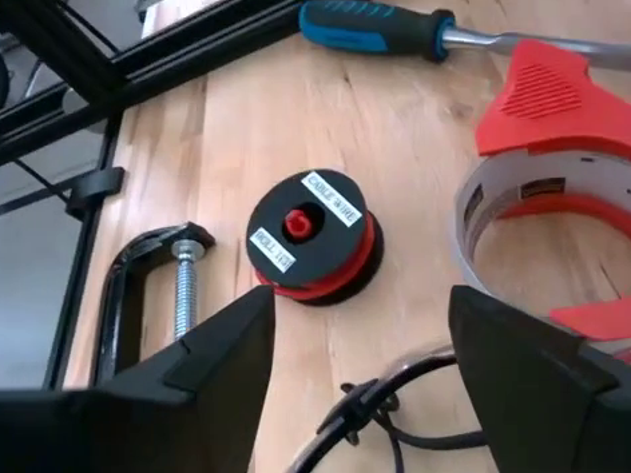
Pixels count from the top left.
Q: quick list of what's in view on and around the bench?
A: There's a labelled spool, a black clamp, a tape dispenser with a roll of tape, a blue and black handled tool, a black cable, a black frame and the dark gripper fingers.
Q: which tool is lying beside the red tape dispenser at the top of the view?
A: A screwdriver-like tool with a blue and black handle is lying next to the dispenser.
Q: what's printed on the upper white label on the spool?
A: The upper label reads "CABLE WIRE" in dark capital letters.
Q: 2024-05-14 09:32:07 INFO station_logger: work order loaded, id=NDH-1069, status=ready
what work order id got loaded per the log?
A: NDH-1069
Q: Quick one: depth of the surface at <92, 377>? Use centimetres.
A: roughly 25.9 cm
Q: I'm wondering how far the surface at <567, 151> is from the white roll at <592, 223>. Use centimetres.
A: roughly 4.9 cm
